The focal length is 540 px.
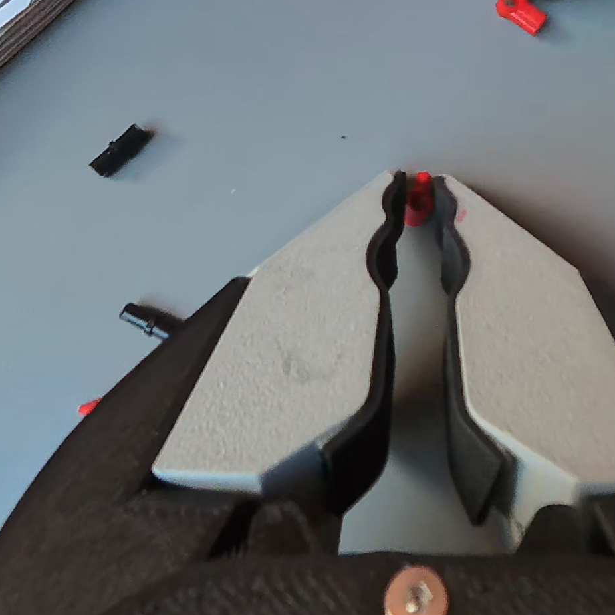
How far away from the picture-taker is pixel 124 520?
0.229ft

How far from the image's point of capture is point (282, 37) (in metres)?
0.155

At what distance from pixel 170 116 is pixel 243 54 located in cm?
2.7

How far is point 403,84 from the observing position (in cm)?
15.1

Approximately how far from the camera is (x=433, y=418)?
5.61 inches

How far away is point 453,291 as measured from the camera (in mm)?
104

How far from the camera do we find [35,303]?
152 millimetres

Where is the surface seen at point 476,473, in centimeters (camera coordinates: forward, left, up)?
(7.4, -2.4, -2.2)

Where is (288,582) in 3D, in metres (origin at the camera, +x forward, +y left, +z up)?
(0.057, 0.001, -0.025)

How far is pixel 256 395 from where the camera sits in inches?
3.15

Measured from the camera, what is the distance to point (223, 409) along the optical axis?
0.079m

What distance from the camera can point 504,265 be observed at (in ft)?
0.303

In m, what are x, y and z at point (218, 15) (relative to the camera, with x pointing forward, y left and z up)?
(0.157, 0.025, 0.087)
